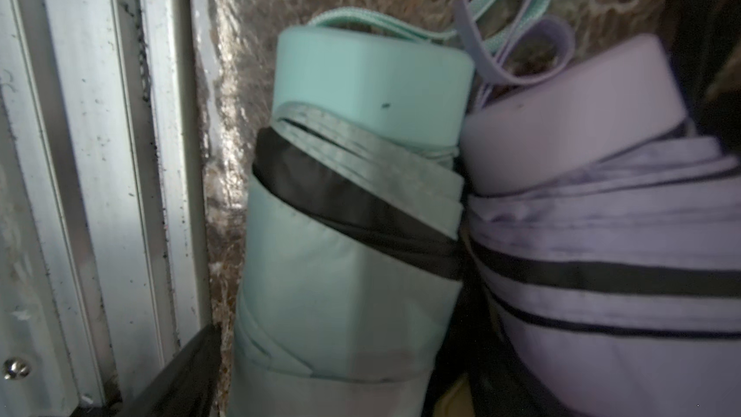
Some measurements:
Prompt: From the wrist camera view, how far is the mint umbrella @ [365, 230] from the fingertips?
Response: 4.4 centimeters

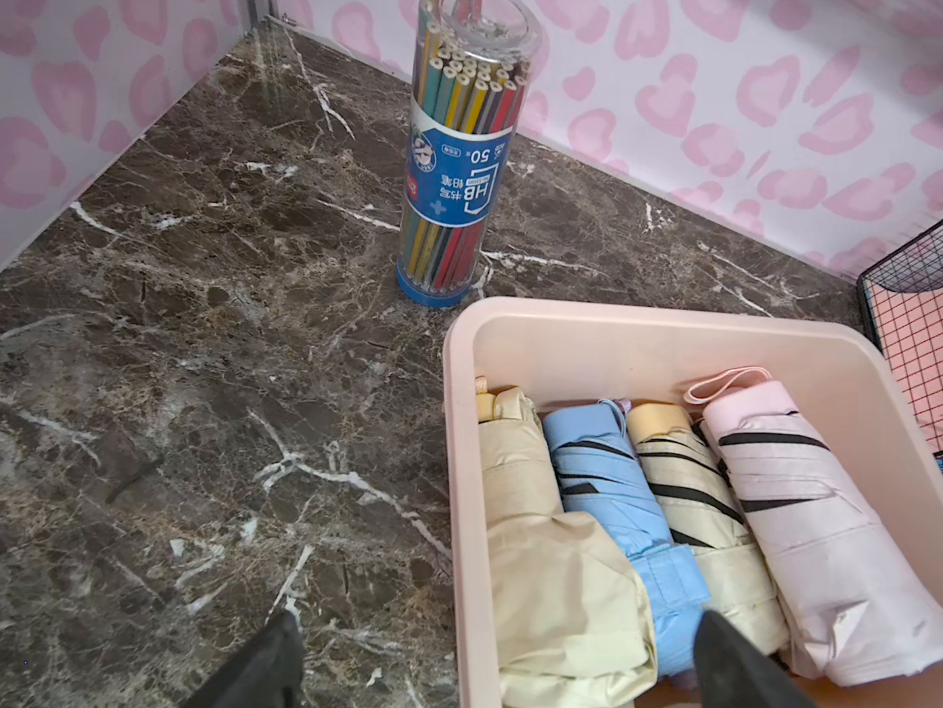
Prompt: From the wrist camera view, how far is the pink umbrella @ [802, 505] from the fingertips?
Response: 24.1 centimeters

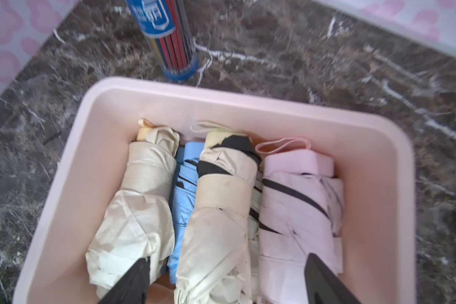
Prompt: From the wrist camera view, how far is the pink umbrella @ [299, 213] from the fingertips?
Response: 10.1 centimeters

